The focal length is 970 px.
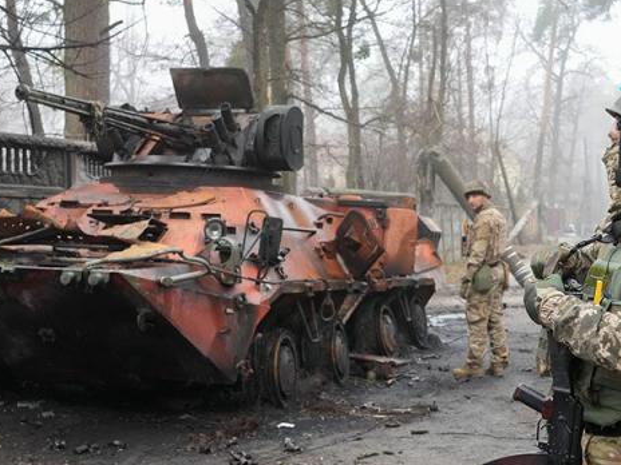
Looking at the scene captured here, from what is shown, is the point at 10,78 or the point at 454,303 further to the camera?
the point at 10,78

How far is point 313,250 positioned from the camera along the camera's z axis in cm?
878

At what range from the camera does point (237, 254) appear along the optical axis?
7009 millimetres

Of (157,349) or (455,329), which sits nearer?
(157,349)

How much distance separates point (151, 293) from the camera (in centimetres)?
616

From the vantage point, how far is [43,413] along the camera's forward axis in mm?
7448

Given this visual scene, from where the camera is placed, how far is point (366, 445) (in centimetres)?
680

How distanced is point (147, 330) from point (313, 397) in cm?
237

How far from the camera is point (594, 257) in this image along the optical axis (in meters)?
3.17

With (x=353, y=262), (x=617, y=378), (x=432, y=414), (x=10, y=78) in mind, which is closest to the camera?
(x=617, y=378)

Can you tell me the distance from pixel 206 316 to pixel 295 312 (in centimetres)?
183

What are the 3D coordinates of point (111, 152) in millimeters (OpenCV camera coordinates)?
(-1826, -731, 8998)

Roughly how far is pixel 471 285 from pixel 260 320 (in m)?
2.99

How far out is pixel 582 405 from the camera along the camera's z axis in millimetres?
2857

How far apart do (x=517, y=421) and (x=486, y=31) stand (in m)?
28.3

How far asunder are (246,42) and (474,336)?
1261cm

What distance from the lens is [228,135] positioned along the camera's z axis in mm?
8737

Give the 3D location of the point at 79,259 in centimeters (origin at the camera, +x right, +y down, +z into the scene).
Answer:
(-154, 18, 654)

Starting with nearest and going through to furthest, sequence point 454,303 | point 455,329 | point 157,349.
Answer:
point 157,349, point 455,329, point 454,303

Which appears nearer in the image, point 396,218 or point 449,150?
point 396,218

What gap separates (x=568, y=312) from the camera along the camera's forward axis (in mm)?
2676

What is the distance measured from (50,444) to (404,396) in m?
3.33

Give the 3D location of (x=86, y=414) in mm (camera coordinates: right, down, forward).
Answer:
(-1720, 1404, 7480)
